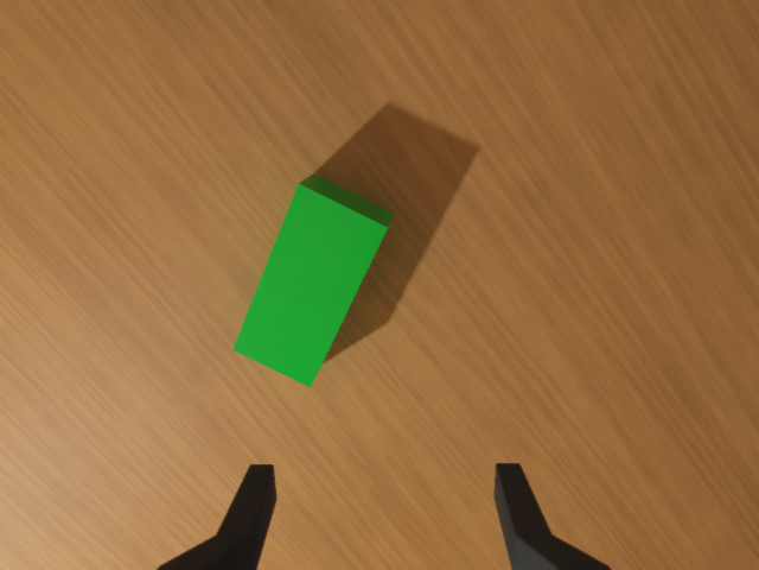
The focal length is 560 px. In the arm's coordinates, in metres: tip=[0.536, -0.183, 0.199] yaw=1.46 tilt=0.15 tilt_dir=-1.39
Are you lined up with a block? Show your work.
Block: at (311, 278)
Spot straight below the gripper: (420, 320)
Offset right in the picture: about -0.047 m
Offset up in the picture: about 0.029 m
Picture right, in the arm's axes = (cos(yaw), sin(yaw)) = (cos(1.46), sin(1.46)) = (0.111, 0.994)
Picture up, in the arm's axes = (-sin(yaw), cos(yaw)) = (-0.994, 0.111)
Move = offset right * picture right + offset up * picture up = -0.047 * (0.111, 0.994) + 0.029 * (-0.994, 0.111) = (-0.034, -0.043) m
New position = tip + move = (0.536, -0.183) + (-0.034, -0.043) = (0.502, -0.226) m
Length of the move = sqrt((-0.034)^2 + (-0.043)^2) = 0.055 m
Lined up (within 0.02 m)? 0.055 >= 0.02, so no
